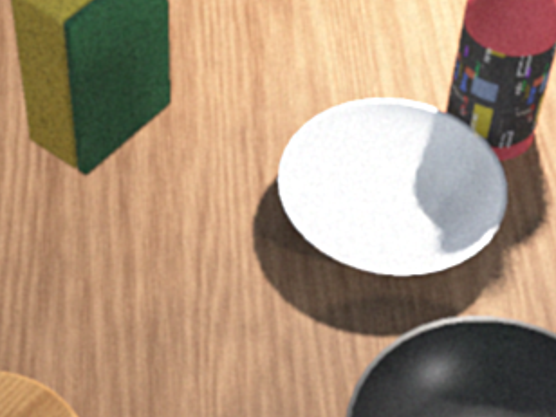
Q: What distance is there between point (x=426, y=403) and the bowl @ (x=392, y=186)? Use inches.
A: About 7.4 in apart.
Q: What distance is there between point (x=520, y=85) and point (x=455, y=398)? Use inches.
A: About 9.1 in apart.
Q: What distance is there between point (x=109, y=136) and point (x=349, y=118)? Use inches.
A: About 14.2 in apart.
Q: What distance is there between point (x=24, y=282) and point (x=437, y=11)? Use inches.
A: About 16.4 in apart.
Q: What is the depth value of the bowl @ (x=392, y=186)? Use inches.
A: I'd say 42.2 in.
